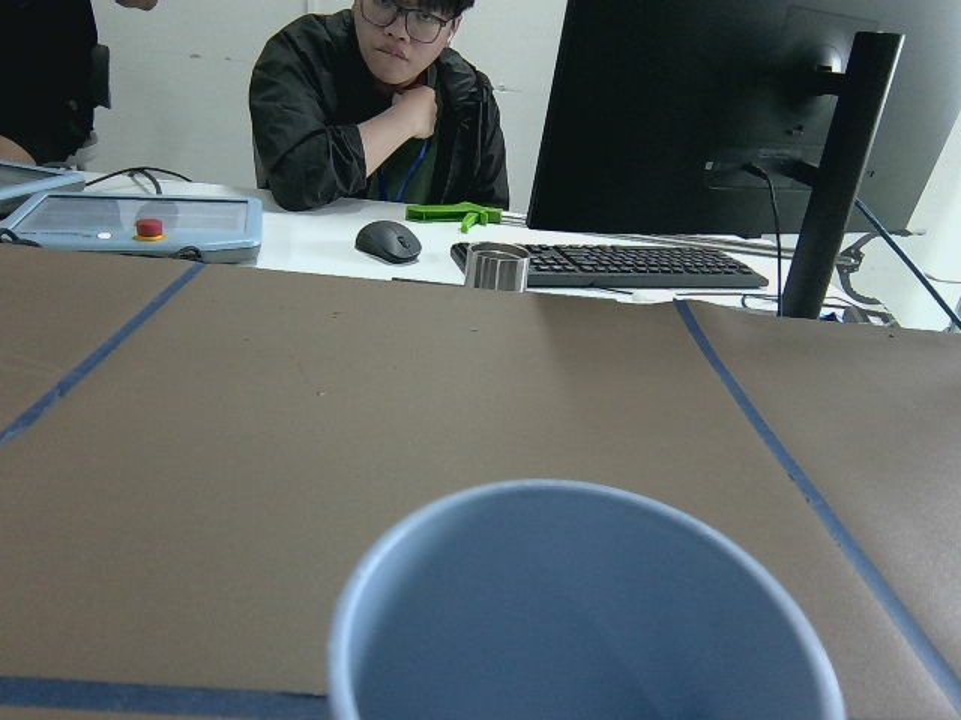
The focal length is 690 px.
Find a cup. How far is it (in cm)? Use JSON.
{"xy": [496, 266], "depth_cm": 61.0}
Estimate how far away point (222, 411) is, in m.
0.374
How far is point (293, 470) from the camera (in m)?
0.334
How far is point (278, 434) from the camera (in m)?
0.360
